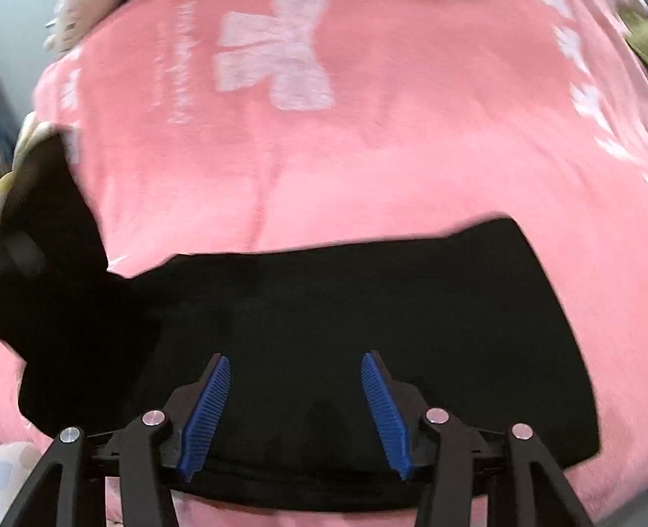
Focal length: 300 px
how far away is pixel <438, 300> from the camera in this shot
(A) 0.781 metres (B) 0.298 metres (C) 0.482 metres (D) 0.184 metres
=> D
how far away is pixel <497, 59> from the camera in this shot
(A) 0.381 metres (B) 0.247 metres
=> A
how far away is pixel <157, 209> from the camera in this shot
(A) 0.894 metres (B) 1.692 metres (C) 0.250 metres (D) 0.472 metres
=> D
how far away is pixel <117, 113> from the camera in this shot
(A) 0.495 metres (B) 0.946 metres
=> A
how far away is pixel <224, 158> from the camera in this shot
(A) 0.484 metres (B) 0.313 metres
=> A
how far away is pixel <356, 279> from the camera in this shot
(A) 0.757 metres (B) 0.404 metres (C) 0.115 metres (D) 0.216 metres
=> D
